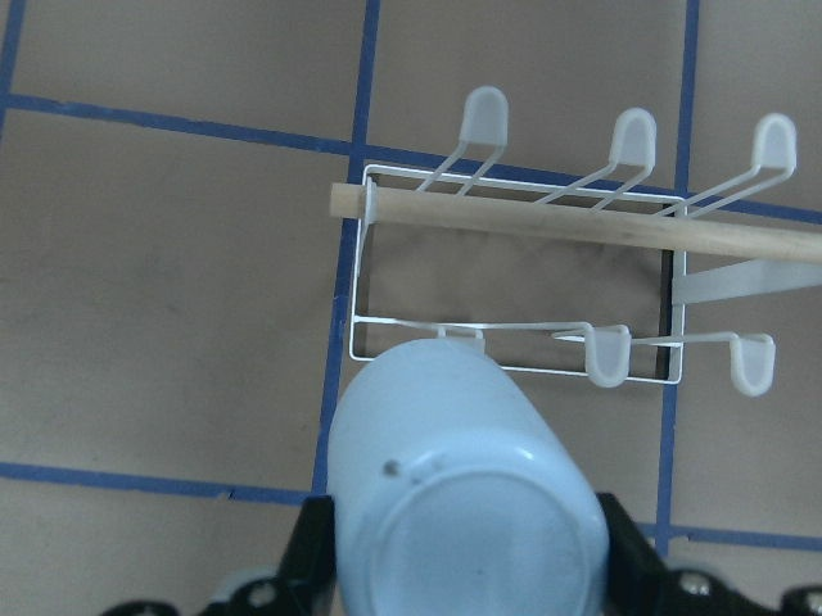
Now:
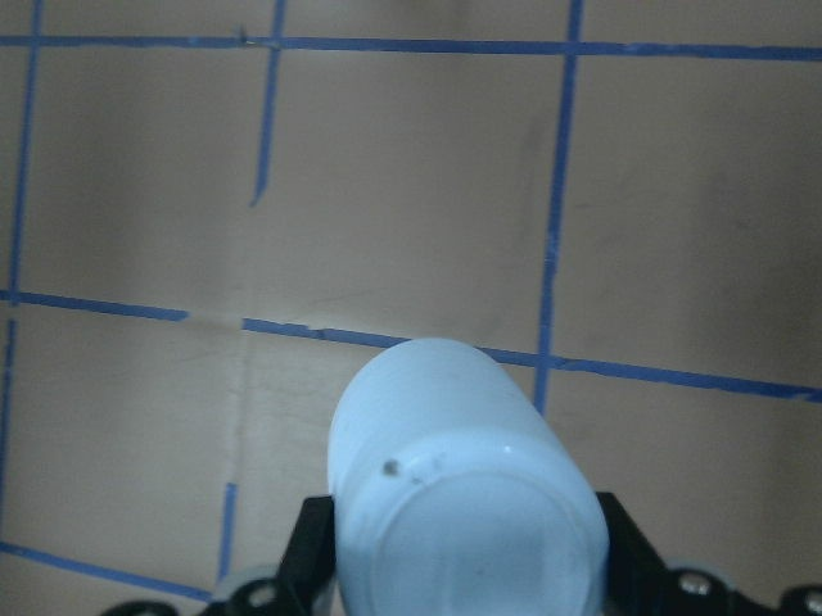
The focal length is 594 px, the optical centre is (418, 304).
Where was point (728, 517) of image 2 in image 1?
out of view
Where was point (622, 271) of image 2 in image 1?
[40, 357]
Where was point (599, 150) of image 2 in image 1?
[22, 217]
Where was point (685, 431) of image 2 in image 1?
[102, 542]
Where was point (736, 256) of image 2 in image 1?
[166, 342]
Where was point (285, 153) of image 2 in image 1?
out of view
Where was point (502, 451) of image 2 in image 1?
moved
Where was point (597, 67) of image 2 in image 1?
[27, 124]
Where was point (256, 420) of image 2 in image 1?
out of view
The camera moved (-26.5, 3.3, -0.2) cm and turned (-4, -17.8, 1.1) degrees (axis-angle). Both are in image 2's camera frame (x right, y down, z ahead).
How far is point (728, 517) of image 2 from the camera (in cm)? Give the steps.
In image 1: out of view, so can't triangulate
Estimated depth ≈ 42.2 cm
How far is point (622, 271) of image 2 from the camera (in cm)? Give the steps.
In image 1: (40, 357)
Lens distortion: small
Corrected for the turn = (40, 357) rotated by (4, 17.8, -1.1) degrees = (264, 316)
Shift in x = 264 - 622 = -358 px
Pixels from centre = 264 - 418 = -154 px
Depth = (focal length · move right - pixels from centre · move ahead) / shift = (594 · (-26.5) - (-154) · (-0.2)) / (-358) = (-15741 - 30.8) / (-358) = -15771.8 / (-358) = 44.1 cm
